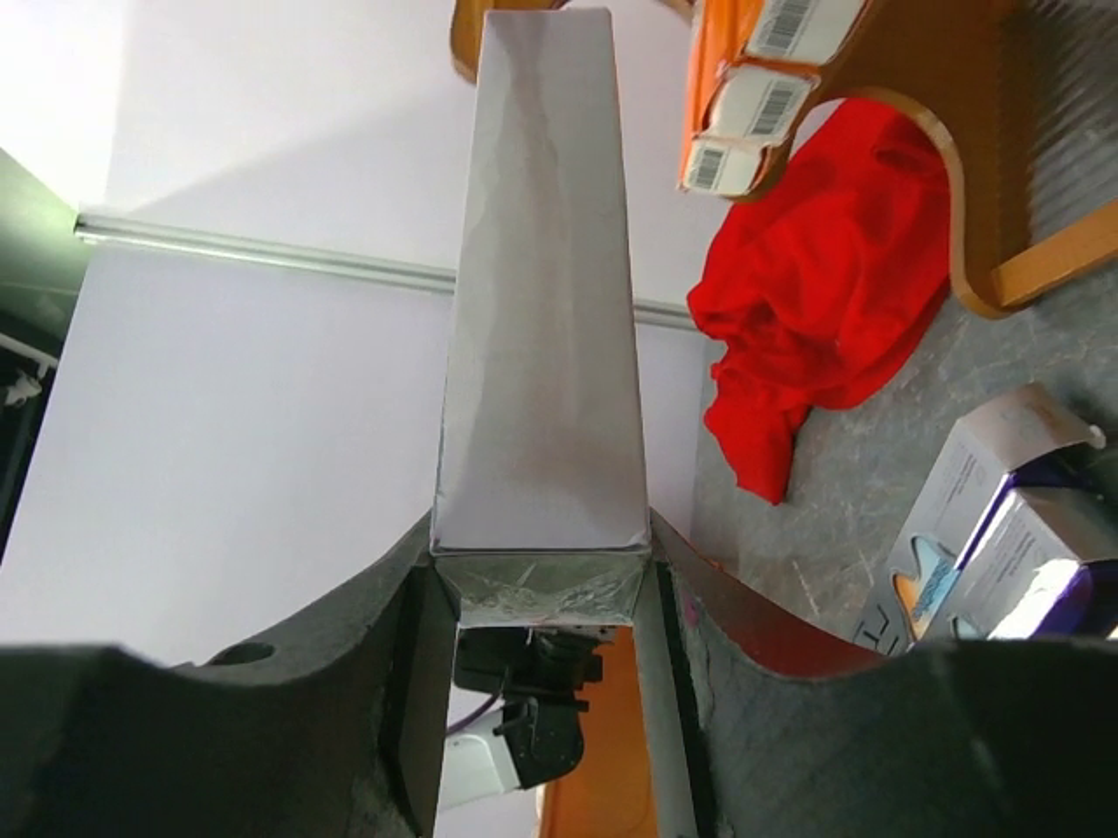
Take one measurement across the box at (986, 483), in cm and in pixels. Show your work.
Actual size ≈ 14.0 cm
Opposite edges: (870, 597), (1064, 408)
Size in pixels = √((1064 − 870)² + (597 − 408)²) = 271 px
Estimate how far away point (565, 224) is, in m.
0.15
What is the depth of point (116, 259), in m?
1.00
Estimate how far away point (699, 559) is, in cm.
10.7
